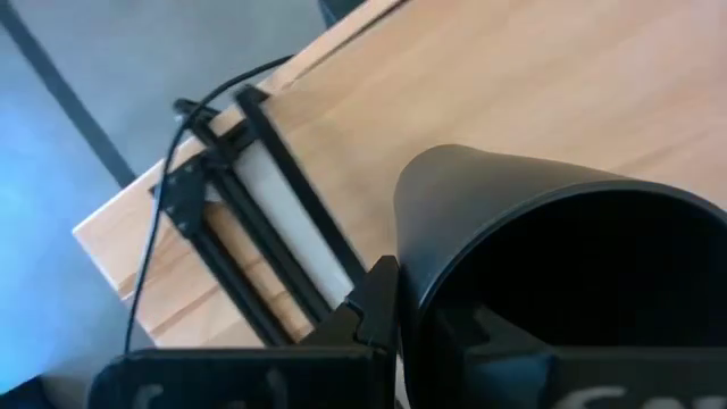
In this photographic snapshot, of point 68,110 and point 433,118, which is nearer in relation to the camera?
point 433,118

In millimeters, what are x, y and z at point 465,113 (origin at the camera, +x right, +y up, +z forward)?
(54, 53, 203)

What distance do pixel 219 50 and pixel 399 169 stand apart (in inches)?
49.44

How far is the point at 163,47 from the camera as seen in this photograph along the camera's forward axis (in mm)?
1251

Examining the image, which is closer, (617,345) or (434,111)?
(617,345)

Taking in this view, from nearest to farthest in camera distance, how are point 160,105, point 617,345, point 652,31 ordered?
point 617,345 < point 652,31 < point 160,105

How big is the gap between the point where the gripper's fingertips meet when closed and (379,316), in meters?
0.041

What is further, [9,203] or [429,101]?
[9,203]

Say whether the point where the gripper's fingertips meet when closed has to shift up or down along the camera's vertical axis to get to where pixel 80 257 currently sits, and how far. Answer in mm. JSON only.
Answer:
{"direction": "down", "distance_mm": 166}

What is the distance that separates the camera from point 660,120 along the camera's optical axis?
19.4cm

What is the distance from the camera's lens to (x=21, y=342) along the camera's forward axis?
147.1cm

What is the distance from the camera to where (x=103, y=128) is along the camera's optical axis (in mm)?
1311

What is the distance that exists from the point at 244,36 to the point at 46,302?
1288 mm

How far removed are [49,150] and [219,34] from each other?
783 millimetres

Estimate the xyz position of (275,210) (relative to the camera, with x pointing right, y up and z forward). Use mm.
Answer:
(-93, -2, 374)

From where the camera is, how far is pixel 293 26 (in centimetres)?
120.7

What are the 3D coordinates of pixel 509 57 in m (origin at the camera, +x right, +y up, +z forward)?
(0.077, 0.081, 0.197)

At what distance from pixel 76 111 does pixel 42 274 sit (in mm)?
648

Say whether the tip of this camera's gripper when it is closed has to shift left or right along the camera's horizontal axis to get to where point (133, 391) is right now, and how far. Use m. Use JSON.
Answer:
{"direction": "left", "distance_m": 0.033}

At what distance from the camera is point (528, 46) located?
19.5 cm

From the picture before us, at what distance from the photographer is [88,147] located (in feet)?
4.353

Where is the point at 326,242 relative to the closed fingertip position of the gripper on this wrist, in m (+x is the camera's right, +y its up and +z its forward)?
(-0.031, 0.002, 0.079)

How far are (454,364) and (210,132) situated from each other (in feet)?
1.143

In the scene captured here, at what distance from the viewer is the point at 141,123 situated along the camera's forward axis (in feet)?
4.246

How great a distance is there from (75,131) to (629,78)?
1663 mm

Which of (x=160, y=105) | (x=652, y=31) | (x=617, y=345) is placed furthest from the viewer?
(x=160, y=105)

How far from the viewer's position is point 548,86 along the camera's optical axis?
197mm
